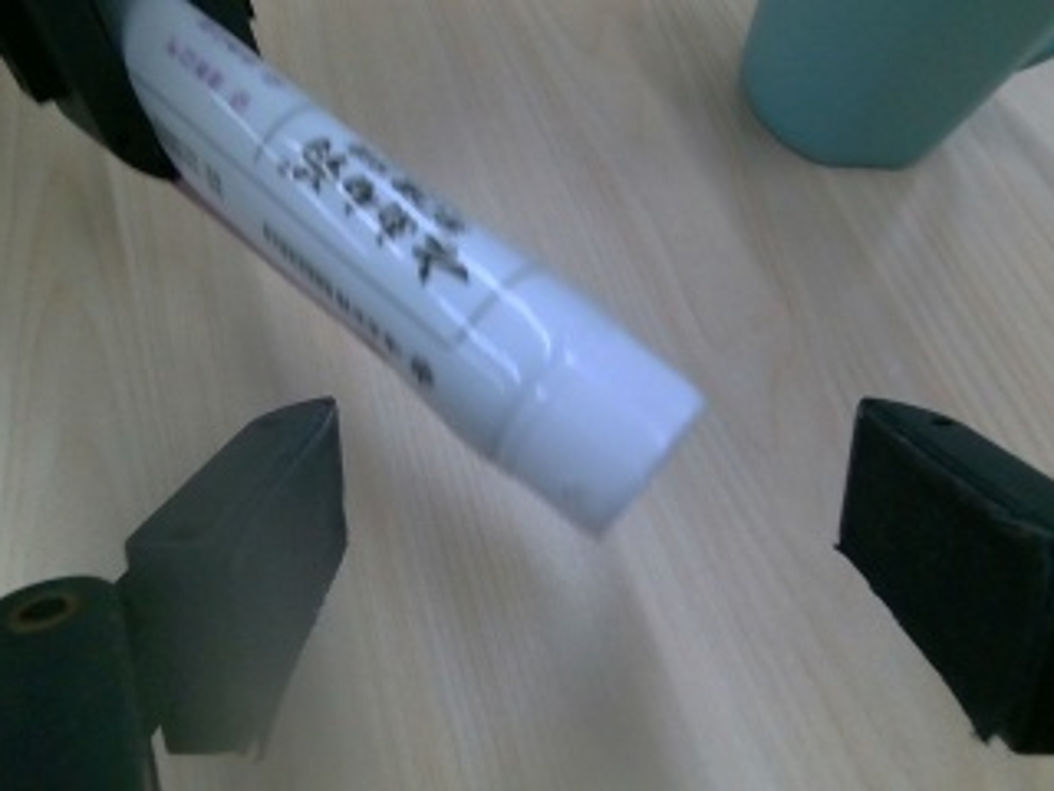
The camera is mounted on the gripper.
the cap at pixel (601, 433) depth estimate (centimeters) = 10
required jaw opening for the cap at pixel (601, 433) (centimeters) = 2
